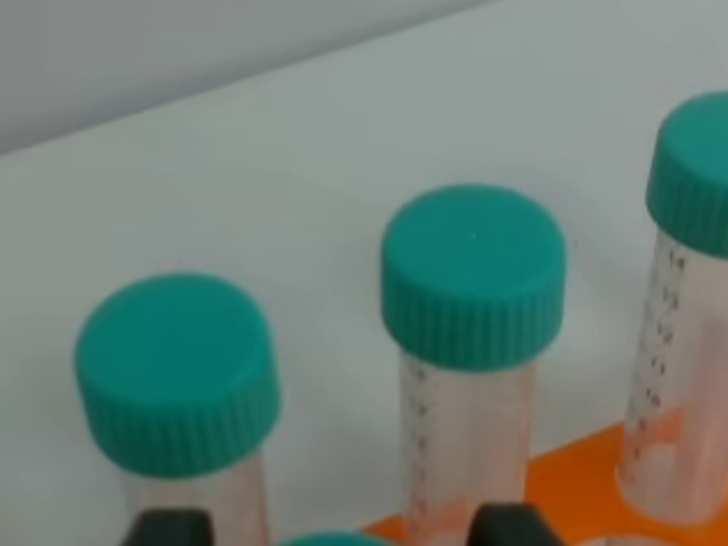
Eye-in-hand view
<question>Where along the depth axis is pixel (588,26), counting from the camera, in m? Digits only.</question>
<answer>0.421</answer>
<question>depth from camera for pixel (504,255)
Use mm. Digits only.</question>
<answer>161</answer>
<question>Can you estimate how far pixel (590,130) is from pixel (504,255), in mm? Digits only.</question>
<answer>228</answer>
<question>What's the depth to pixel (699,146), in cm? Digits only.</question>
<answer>17.2</answer>
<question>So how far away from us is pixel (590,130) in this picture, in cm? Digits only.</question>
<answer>38.2</answer>
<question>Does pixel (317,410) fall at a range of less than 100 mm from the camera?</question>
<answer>No.</answer>
